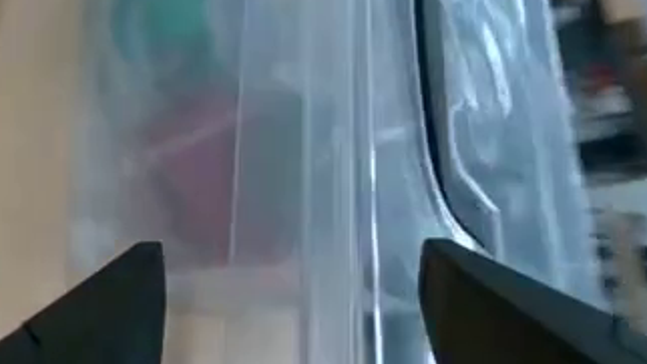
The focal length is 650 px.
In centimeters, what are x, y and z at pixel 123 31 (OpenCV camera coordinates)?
(-9.7, -7.3, 30.4)

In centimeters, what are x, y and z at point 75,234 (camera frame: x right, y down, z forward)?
(-9.9, 2.1, 24.9)

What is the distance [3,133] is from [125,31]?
9.6cm

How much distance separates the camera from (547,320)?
0.263 ft

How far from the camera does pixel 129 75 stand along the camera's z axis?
0.298 m

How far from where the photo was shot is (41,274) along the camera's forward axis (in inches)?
9.05

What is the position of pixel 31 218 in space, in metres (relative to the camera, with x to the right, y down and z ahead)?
(-0.109, 0.014, 0.232)

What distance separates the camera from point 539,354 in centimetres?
7.8

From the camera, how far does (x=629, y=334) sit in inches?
3.06

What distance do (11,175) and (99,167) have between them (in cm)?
4.6

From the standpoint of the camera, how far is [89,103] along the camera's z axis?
273 millimetres

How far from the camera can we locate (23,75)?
0.244m

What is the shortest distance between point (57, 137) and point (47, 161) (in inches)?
0.49

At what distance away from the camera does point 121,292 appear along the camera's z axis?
0.082m

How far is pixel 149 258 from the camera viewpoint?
0.332ft
